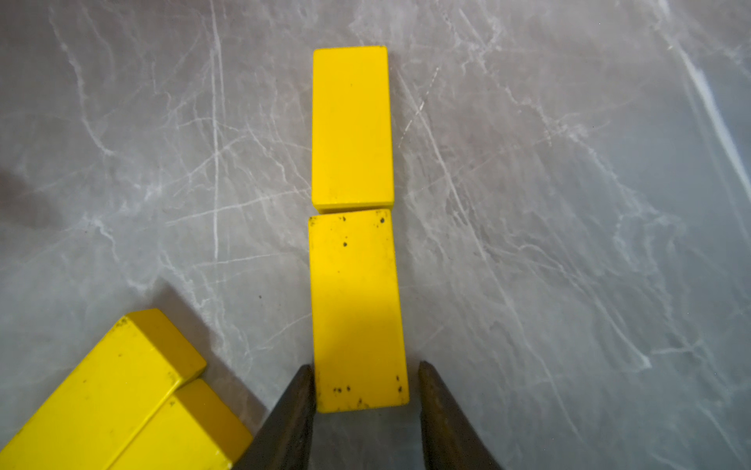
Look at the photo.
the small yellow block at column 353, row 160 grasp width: 31 mm
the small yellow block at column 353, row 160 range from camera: 99 mm
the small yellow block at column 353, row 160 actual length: 64 mm
